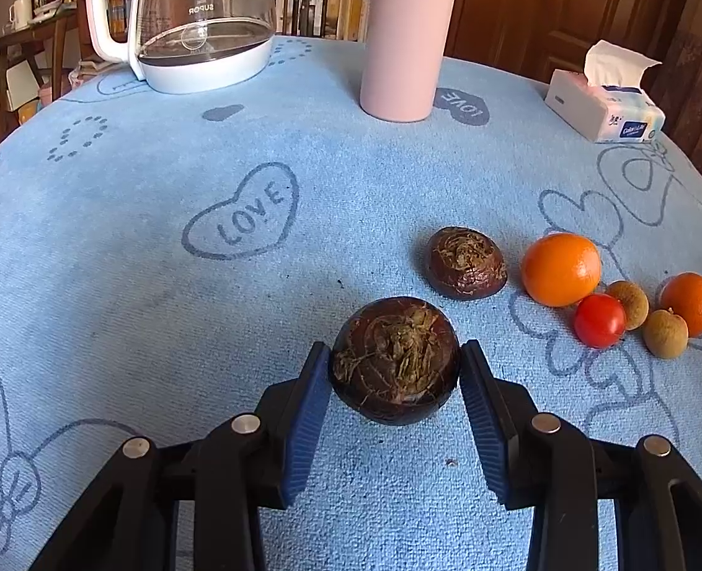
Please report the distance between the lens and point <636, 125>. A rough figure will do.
about 30 centimeters
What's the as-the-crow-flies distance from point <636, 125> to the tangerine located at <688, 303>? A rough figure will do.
about 27 centimeters
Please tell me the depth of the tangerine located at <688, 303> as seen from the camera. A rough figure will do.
about 15 centimeters
